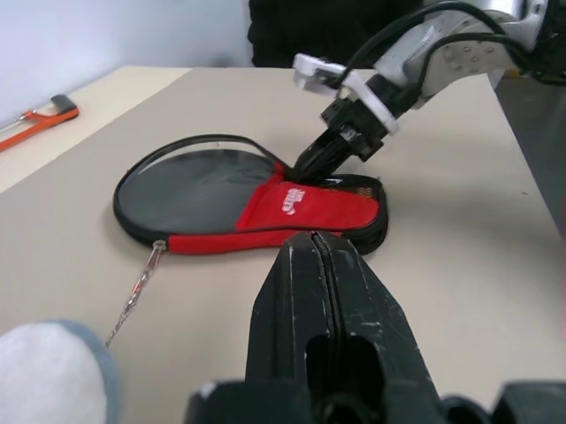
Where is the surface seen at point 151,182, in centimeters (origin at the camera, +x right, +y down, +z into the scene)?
(-14.7, -3.2, 38.5)

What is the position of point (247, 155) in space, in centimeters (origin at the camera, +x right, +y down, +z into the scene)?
(-4.4, -6.7, 41.5)

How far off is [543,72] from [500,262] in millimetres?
147

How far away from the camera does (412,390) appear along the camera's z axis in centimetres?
5.5

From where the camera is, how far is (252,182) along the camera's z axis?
14.63 inches

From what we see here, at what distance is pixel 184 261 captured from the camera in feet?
1.01

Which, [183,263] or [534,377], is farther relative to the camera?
[183,263]

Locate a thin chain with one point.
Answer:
[141, 282]

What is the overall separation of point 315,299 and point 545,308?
0.25m

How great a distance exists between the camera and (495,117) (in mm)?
461

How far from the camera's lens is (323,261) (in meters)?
0.08

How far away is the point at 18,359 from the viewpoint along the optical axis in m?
0.20

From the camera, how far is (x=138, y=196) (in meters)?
0.37

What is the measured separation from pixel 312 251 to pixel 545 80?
288 mm

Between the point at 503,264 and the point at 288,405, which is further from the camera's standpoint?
the point at 503,264

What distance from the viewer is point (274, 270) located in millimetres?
78

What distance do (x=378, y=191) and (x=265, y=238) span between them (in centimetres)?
11.8
